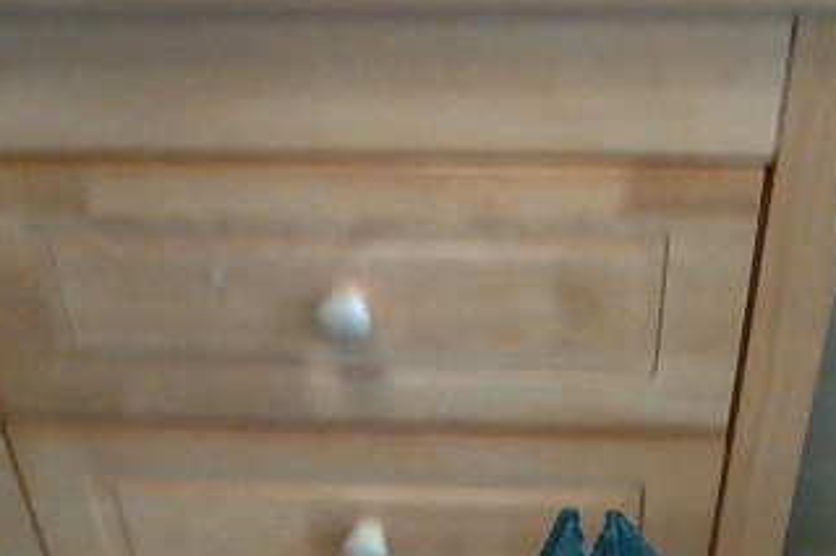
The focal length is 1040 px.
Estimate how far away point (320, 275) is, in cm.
47.5
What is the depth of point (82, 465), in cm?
54.9
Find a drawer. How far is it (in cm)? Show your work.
Location: (225, 523)
Edges: (38, 519), (709, 532)
Size in pixels = √((709 − 38)² + (532 − 519)²) = 671 px
Real size ≈ 36.9 cm
Distance = focal length × real size / size in pixels = 1040 × 36.9 / 671 = 57.2 cm
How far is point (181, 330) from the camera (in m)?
0.495
